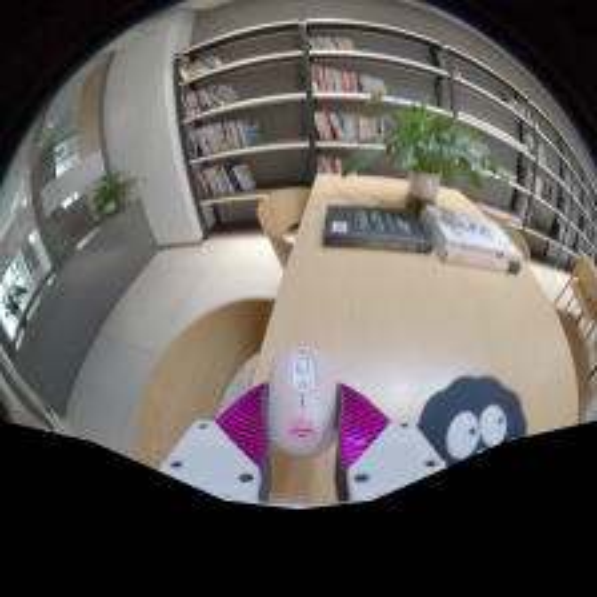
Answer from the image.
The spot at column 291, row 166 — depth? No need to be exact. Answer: 74 in
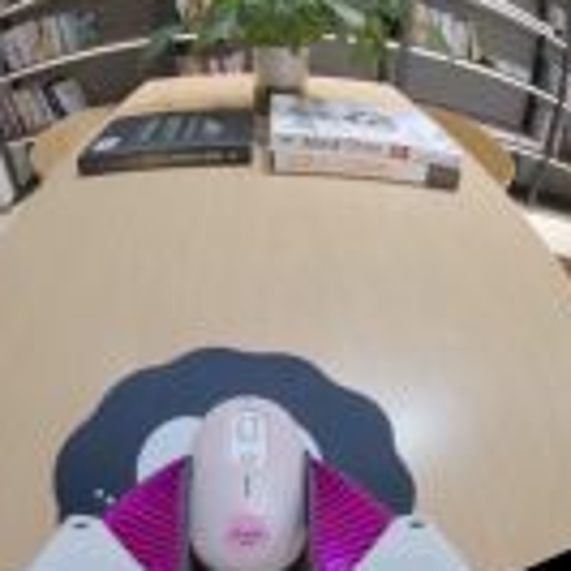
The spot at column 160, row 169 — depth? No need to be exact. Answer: 18 in
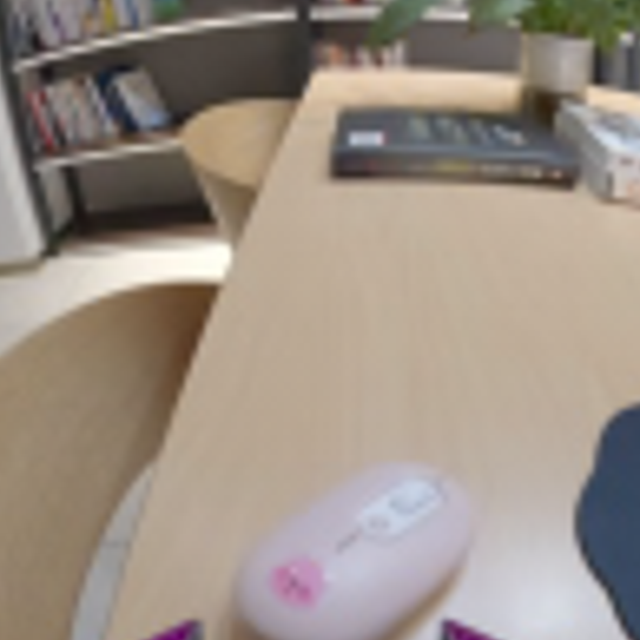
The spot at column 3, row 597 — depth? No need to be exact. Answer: 12 in
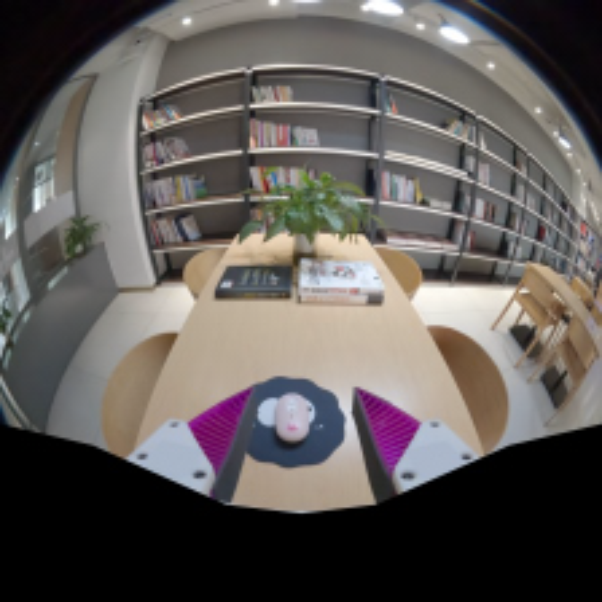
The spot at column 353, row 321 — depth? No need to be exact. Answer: 26 in
